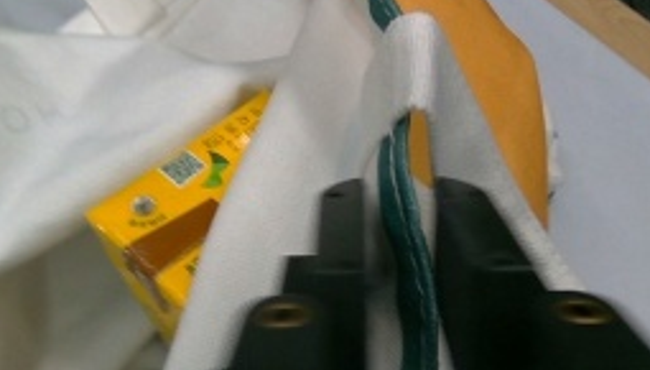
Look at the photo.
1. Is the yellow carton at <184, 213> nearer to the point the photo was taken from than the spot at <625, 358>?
no
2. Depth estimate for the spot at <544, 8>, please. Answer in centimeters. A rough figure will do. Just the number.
36
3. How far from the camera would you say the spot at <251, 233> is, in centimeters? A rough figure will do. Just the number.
12
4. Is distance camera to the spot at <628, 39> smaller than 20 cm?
no
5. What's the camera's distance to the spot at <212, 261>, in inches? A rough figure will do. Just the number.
5
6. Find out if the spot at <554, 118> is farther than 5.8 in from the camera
yes
